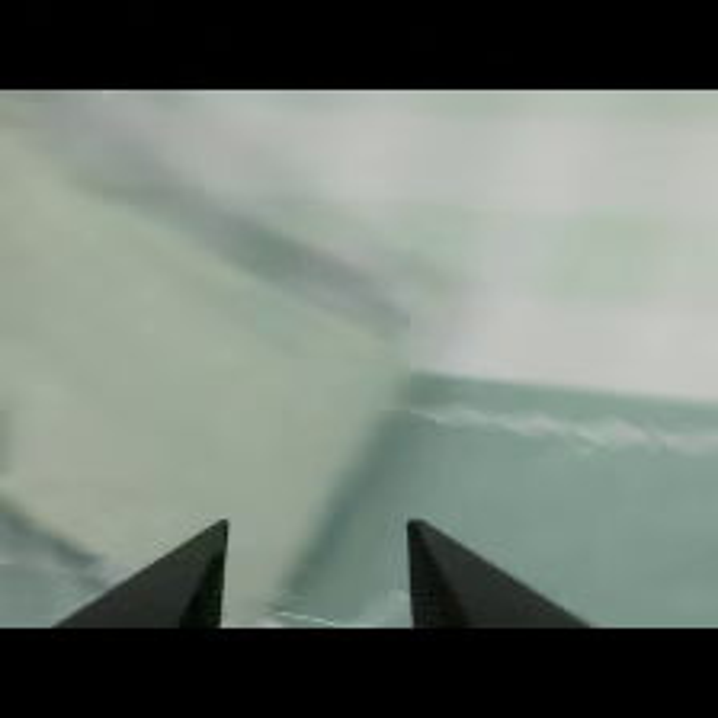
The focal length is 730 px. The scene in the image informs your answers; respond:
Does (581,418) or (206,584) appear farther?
(581,418)

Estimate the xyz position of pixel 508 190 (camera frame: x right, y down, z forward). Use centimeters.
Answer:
(8.9, -9.4, 33.3)

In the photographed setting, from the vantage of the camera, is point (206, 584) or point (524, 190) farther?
point (524, 190)

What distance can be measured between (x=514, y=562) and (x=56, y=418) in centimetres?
26.5

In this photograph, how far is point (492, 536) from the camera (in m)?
0.355

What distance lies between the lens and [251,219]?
374 mm

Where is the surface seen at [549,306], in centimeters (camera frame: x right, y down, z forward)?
(10.8, -4.2, 33.3)

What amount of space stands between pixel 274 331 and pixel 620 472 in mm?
178

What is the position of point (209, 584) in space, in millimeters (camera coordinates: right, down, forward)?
(-24, 43, 170)

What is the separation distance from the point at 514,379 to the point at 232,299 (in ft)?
0.485

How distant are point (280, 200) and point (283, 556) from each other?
18.5 centimetres

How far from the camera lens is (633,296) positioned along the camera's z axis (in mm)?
322

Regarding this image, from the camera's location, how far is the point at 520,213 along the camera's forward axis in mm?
332

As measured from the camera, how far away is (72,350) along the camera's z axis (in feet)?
1.371

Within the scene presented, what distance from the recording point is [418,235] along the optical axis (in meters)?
0.348

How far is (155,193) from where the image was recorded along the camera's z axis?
0.389 meters

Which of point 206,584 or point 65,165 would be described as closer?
point 206,584

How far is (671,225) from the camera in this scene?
1.028 ft

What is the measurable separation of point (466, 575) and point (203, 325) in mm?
261

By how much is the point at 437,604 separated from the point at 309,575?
0.227 meters

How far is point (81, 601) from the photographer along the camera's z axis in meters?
0.444
